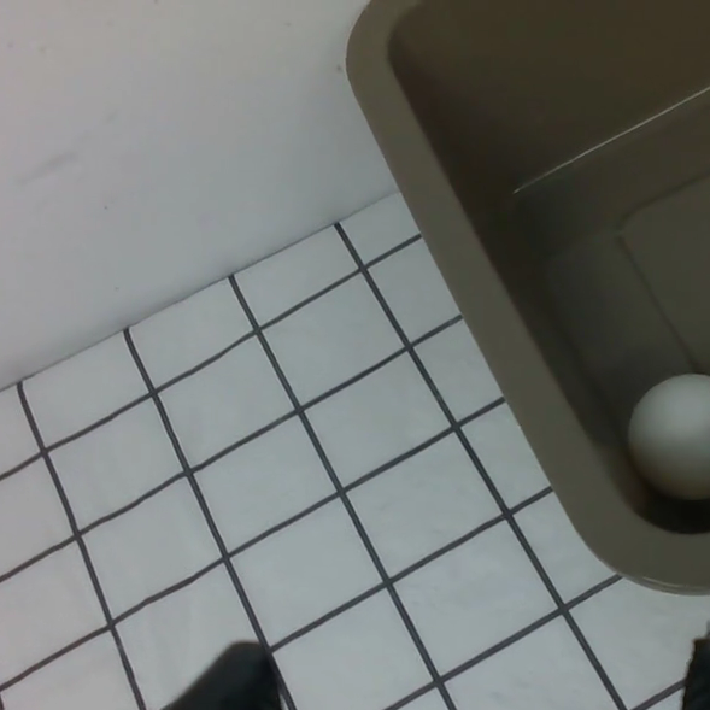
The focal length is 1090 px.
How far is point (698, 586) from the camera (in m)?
0.264
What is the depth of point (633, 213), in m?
0.410
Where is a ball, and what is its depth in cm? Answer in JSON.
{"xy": [693, 432], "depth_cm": 34.8}
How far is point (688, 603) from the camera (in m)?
0.350
